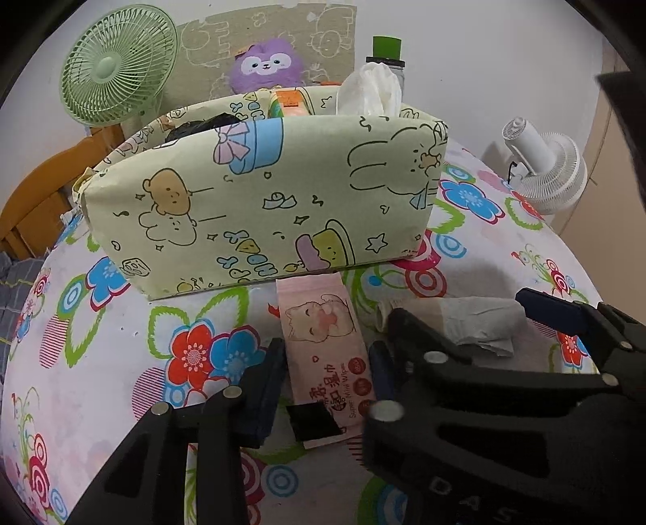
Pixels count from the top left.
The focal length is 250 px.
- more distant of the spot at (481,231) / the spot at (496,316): spot at (481,231)
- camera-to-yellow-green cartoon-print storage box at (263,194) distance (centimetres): 10
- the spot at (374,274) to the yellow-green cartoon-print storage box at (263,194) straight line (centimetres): 9
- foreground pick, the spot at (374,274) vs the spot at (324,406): spot at (324,406)
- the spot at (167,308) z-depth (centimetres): 14
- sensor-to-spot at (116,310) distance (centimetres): 14
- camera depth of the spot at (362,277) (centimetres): 16
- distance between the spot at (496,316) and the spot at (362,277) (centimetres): 9
